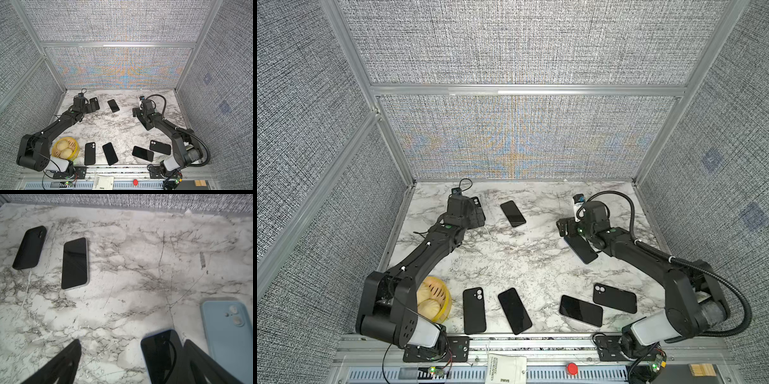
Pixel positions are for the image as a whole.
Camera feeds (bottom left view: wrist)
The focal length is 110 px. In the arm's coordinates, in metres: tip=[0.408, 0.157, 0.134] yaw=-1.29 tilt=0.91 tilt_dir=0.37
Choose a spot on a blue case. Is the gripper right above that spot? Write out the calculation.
Blue case: at (233, 338)
Where the gripper would land: (139, 342)
Offset right in the image ~ 0.166 m
Offset up in the image ~ 0.003 m
Image right, in the arm's axes = (cos(yaw), sin(yaw)) = (cos(-1.29), sin(-1.29)) = (0.277, -0.961)
Image up, in the arm's axes = (-sin(yaw), cos(yaw)) = (0.961, 0.277)
Move = offset right * image right + offset up * image up = 0.166 * (0.277, -0.961) + 0.003 * (0.961, 0.277) = (0.049, -0.159) m
Goal = tip + move = (0.408, 0.157) + (0.049, -0.159) = (0.457, -0.002) m
Length of the move = sqrt(0.049**2 + (-0.159)**2) = 0.166 m
Lined up (within 0.02 m)? 0.166 >= 0.02, so no
